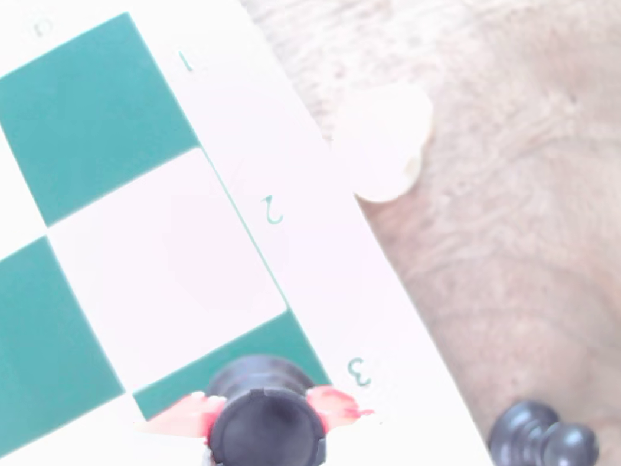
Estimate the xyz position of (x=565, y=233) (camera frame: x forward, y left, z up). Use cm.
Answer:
(15.8, -5.9, 0.1)

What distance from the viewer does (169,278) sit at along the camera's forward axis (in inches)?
5.72

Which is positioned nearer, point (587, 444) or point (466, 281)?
point (587, 444)

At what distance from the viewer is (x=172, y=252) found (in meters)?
0.146

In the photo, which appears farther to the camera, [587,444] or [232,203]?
[232,203]

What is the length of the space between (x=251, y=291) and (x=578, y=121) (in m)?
0.088

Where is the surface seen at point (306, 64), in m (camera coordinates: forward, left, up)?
(0.156, 0.000, 0.037)

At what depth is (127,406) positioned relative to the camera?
0.140m

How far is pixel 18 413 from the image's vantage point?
0.450 feet

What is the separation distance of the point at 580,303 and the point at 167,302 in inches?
3.63

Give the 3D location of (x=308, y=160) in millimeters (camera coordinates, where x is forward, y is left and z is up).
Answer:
(152, 0, 15)

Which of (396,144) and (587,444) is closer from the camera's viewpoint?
(587,444)

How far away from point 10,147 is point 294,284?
6.8cm

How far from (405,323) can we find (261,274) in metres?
0.031

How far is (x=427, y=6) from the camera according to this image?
16.2 centimetres

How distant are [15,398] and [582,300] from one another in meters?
0.126

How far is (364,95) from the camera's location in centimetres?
15.6

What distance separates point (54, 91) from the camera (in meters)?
0.149

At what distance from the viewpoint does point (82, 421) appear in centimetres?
13.9

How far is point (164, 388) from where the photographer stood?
14.2cm
